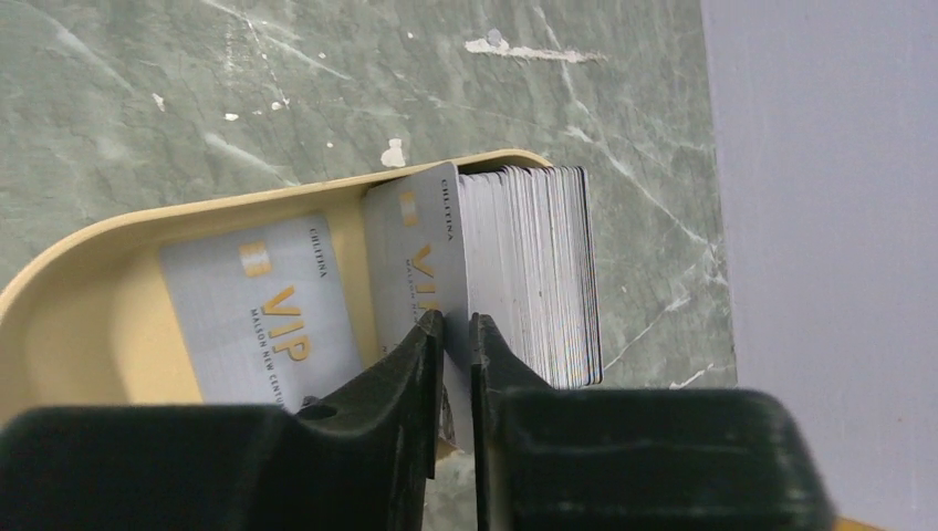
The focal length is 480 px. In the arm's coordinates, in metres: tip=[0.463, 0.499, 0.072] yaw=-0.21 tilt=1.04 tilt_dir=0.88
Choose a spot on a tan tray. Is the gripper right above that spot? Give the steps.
Tan tray: pixel (92, 349)
Going straight down, the gripper lands at: (393, 312)
Offset right in the image ≈ -0.091 m
Offset up in the image ≈ -0.006 m
Image right, in the arm's axes = (cos(yaw), sin(yaw)) = (cos(-0.21), sin(-0.21)) = (0.978, -0.208)
Image up, in the arm's axes = (-sin(yaw), cos(yaw)) = (0.208, 0.978)
Move = offset right × image right + offset up × image up = -0.091 × (0.978, -0.208) + (-0.006) × (0.208, 0.978) = (-0.090, 0.013) m
Target = tip + move = (0.463, 0.499) + (-0.090, 0.013) = (0.373, 0.512) m
Distance to move = √((-0.090)² + 0.013²) = 0.091 m
Lined up (within 0.02 m)? 0.091 ≥ 0.02, so no
